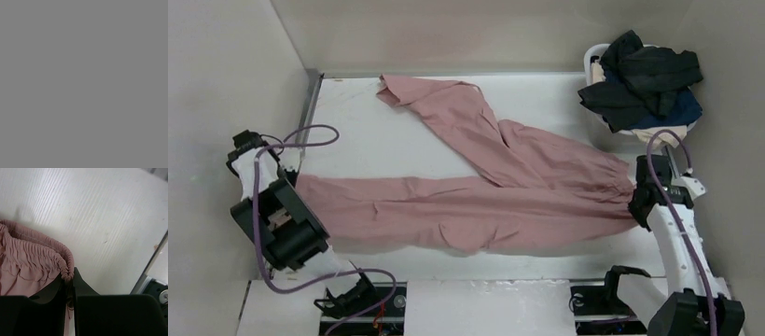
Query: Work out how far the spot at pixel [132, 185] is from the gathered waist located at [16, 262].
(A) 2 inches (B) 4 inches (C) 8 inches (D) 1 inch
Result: (C) 8 inches
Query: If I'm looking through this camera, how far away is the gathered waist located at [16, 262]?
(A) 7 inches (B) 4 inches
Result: (A) 7 inches
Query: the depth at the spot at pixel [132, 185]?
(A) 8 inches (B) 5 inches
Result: (A) 8 inches
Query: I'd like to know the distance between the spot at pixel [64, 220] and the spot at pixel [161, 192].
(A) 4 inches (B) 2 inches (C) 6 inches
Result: (C) 6 inches
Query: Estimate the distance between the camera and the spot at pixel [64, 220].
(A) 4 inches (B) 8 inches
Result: (B) 8 inches
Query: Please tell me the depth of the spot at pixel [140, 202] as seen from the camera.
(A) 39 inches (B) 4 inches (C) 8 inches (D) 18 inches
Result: (C) 8 inches
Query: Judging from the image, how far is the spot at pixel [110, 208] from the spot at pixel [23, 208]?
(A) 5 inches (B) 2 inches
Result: (A) 5 inches
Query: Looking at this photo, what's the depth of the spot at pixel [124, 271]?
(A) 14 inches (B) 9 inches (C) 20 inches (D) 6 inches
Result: (B) 9 inches
